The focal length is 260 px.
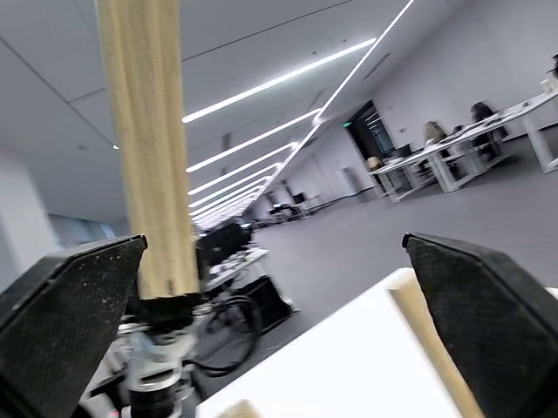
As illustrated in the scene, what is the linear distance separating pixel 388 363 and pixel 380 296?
246mm

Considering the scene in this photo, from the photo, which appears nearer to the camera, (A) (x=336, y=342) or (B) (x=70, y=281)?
(B) (x=70, y=281)

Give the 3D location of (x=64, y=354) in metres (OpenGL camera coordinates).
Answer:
(-0.054, -0.033, -0.067)

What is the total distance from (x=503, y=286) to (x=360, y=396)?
48.6 centimetres

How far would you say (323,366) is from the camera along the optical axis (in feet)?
1.87

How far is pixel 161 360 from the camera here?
302mm

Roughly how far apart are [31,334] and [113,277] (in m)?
0.02

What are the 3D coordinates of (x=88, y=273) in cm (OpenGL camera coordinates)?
(-5.0, -1.3, -7.1)

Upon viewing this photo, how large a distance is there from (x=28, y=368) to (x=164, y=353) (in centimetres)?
27.0

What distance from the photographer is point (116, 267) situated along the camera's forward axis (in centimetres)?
8.2

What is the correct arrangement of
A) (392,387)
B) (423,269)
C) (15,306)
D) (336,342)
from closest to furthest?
1. (15,306)
2. (423,269)
3. (392,387)
4. (336,342)

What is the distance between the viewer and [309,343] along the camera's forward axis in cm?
68.1

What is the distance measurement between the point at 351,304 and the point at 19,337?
761mm

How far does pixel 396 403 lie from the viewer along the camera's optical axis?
0.40 metres

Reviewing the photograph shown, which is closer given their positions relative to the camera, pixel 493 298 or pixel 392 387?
pixel 493 298

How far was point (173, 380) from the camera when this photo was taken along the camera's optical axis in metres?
0.32

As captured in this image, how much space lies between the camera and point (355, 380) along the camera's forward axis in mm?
483

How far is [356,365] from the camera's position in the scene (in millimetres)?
520

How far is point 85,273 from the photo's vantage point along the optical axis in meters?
0.07

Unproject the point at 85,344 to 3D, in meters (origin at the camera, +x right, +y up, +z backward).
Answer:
(-0.051, -0.032, -0.072)

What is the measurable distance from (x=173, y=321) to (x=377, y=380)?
1.229 feet

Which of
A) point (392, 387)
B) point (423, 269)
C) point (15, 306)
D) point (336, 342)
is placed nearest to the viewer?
point (15, 306)

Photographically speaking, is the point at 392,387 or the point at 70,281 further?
the point at 392,387
